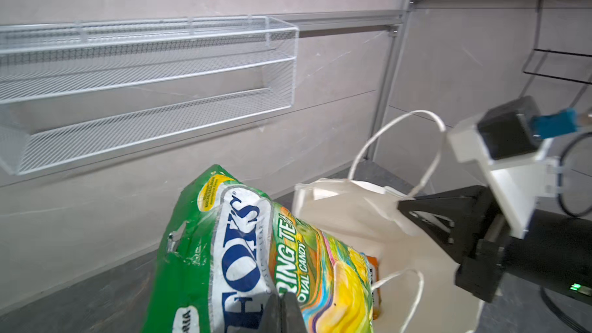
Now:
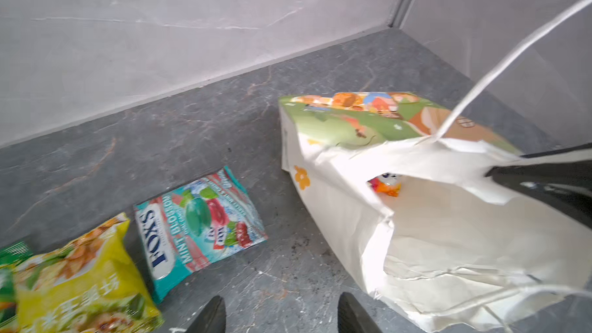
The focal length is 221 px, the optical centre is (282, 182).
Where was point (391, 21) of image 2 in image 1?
[366, 155]
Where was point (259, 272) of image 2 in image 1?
out of view
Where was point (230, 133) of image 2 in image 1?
hidden
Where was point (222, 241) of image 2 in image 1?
out of view
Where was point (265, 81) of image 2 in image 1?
hidden
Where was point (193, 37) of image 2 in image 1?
hidden
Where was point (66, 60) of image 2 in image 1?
[126, 219]
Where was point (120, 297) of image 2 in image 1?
out of view
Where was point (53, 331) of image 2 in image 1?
out of view
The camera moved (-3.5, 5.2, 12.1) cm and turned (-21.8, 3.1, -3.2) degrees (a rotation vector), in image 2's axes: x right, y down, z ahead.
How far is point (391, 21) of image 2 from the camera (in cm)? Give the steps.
Match in image 1: (366, 155)
Lens distortion: small, but non-square pixels can throw off triangulation
Depth ~ 66.7 cm
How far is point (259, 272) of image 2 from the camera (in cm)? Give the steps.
Match in image 1: out of view, so can't triangulate
Depth ~ 29.1 cm
